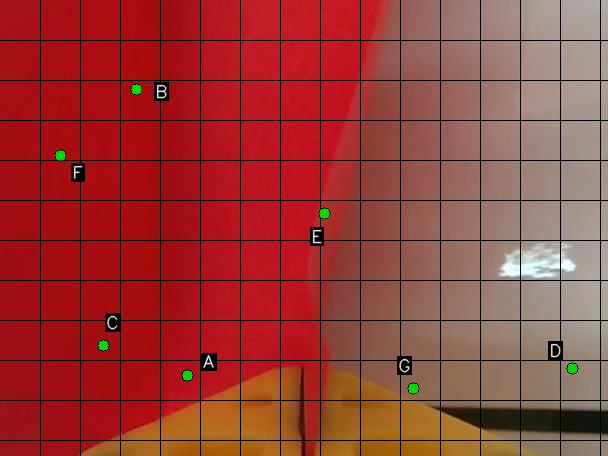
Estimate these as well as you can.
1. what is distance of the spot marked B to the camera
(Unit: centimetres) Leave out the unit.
11.6
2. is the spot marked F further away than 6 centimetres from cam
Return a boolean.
True
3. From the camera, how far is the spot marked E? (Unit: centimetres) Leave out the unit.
11.4
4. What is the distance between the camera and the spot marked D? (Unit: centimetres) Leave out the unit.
9.5
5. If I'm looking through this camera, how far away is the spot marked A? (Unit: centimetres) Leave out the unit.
12.6
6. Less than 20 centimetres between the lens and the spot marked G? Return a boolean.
True
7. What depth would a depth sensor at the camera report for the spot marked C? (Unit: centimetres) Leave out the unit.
11.2
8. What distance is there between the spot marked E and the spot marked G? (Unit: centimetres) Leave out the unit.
3.7
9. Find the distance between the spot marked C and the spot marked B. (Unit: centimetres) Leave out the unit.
5.1
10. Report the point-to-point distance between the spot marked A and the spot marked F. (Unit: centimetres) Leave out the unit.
5.4
